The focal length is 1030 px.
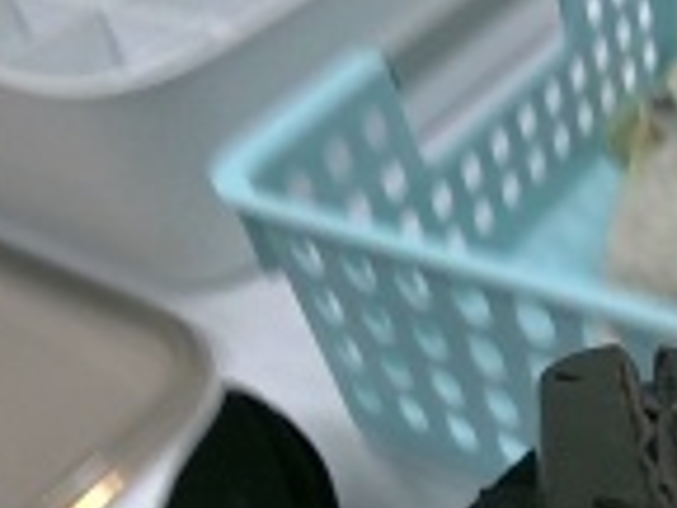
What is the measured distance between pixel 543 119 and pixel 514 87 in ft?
0.051

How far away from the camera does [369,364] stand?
0.246m

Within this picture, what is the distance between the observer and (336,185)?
26.0 cm

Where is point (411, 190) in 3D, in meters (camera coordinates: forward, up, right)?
(0.280, 0.017, 0.020)

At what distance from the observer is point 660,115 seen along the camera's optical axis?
321 millimetres

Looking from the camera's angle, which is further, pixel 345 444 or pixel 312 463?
pixel 345 444

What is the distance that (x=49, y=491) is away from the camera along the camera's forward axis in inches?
11.52

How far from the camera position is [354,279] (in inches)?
8.82

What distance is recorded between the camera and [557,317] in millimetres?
185

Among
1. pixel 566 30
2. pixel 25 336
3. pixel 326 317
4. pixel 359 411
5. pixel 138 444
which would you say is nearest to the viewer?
pixel 326 317

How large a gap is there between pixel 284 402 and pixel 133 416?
0.044 metres

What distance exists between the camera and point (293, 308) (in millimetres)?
332

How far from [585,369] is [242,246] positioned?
24.1 cm

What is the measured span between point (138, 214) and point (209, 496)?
0.112 meters

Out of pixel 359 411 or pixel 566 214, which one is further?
pixel 566 214

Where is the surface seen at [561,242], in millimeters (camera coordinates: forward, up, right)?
(318, 4, 70)

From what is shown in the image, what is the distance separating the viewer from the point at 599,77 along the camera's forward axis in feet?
1.108

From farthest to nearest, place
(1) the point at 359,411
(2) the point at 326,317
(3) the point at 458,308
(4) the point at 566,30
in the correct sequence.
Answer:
1. (4) the point at 566,30
2. (1) the point at 359,411
3. (2) the point at 326,317
4. (3) the point at 458,308

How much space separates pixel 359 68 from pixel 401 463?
101 millimetres

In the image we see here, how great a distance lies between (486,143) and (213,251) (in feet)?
0.314

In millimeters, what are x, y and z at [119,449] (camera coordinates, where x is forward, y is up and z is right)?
(297, -55, -59)

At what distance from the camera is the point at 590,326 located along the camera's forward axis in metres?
0.180

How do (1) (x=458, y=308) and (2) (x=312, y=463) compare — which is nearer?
(1) (x=458, y=308)
